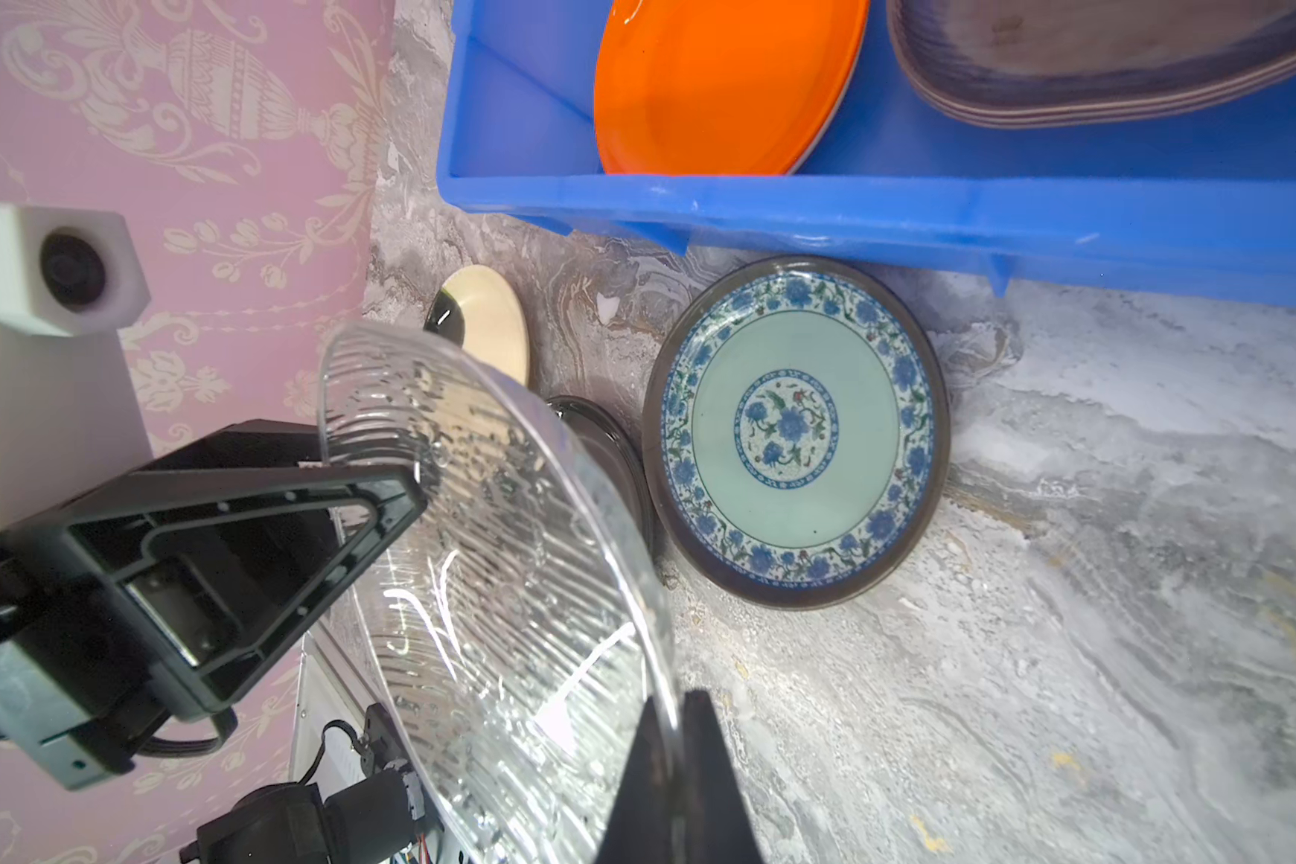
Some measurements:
Question: To end up at the blue plastic bin at x=1231, y=199, does the orange plate at x=720, y=79 have to move farther from the camera or closer to it?
Answer: Closer

Question: Given the teal-patterned plate at x=795, y=411, is the blue plastic bin at x=1231, y=199 down or up from it in the picture?
Answer: Up

Question: What horizontal direction, left or right, takes the orange plate at x=720, y=79 to the blue plastic bin at x=1231, y=199 in this picture?
Answer: Right

Question: To reach the blue plastic bin at x=1231, y=199, which way would the teal-patterned plate at x=795, y=411 need to slide across the image, right or left?
Answer: Right

Question: To get the orange plate at x=720, y=79 onto the teal-patterned plate at x=795, y=411, is the required image direction down or up?
Answer: Down

Question: With the camera as the reference point, is the blue plastic bin at x=1231, y=199 closer or farther than the teal-patterned plate at x=795, y=411?
Answer: Closer

Question: In terms of width, is the teal-patterned plate at x=795, y=411 smaller than 40 centimetres?
Answer: Yes

